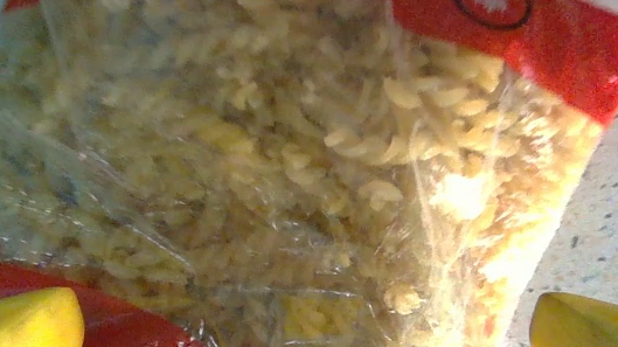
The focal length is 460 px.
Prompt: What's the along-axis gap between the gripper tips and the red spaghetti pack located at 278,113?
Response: About 2.3 cm.

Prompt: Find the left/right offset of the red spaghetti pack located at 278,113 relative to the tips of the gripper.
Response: Left: 0.6 cm.

